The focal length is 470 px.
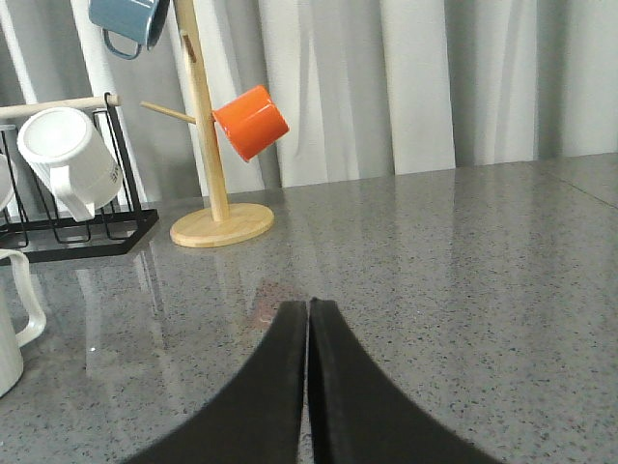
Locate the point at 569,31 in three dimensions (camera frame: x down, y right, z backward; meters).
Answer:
(-0.272, 0.379, -0.691)

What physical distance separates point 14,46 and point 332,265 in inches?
23.07

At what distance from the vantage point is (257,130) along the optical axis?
0.559 m

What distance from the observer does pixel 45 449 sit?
278mm

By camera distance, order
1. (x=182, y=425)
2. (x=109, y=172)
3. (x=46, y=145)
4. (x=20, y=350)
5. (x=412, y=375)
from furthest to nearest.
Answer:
(x=109, y=172)
(x=46, y=145)
(x=20, y=350)
(x=412, y=375)
(x=182, y=425)

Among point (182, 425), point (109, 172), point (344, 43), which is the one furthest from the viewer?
point (344, 43)

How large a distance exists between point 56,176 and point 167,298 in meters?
0.181

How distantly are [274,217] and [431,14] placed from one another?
1.172ft

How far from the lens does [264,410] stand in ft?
0.226

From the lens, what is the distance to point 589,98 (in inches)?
28.10

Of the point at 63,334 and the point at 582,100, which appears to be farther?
the point at 582,100

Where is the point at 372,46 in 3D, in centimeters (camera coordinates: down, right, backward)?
(-25.9, 9.9, -71.3)

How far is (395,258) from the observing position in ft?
1.555

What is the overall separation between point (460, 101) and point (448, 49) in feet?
0.259

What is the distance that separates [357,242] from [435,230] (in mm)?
90

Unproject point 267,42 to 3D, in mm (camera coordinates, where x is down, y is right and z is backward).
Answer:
(-261, -56, -700)

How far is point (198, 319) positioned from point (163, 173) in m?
0.451

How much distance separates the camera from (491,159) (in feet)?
2.478

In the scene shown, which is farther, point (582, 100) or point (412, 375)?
point (582, 100)

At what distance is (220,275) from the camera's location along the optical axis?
0.480m

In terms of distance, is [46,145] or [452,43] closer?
[46,145]

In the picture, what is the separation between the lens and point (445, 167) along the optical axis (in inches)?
29.91

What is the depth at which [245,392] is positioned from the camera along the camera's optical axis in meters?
0.074
